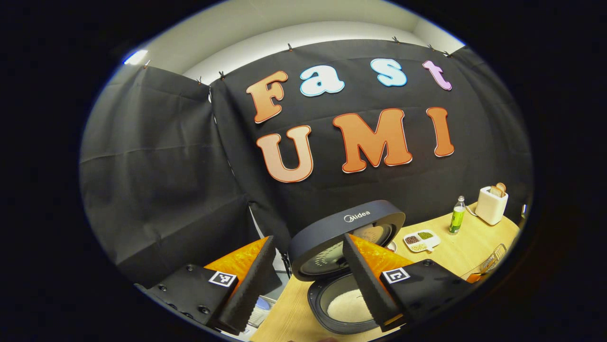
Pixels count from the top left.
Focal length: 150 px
- what is distance of the surface at <250, 231> to the camera
I need it in cm.
- 92.9 centimeters or so.
- Looking from the camera, how much further away is the surface at <323, 202> than the surface at <365, 164>, in cm?
- Looks like 11.5 centimeters.
- Tell me the distance from the viewpoint to the rice cooker at pixel <344, 280>. I need it in cm.
- Maybe 27.0 centimeters.
- Is the surface at <228, 250> nearer to the point the photo was taken from than the surface at <390, 261>?
- No
- What distance separates the surface at <289, 75> from the camera, in cm?
- Maybe 72.8 centimeters.
- For this image, is the surface at <360, 153> less than 50 centimeters away from the camera?
- No
